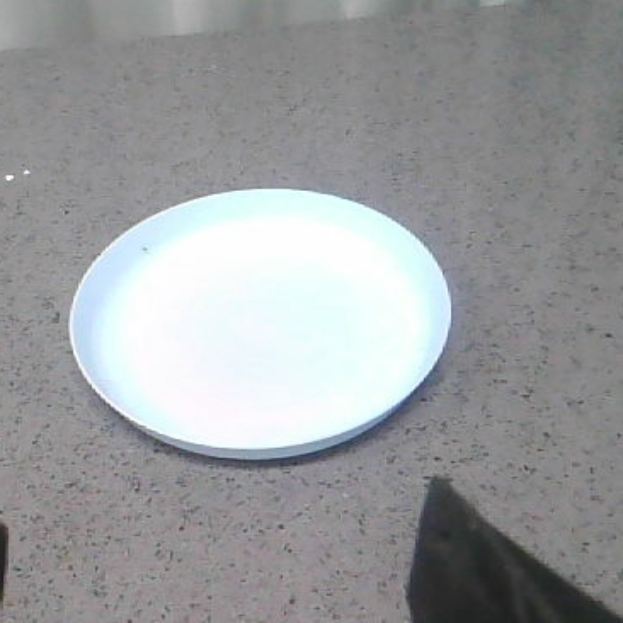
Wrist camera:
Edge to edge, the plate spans 0.18 m.
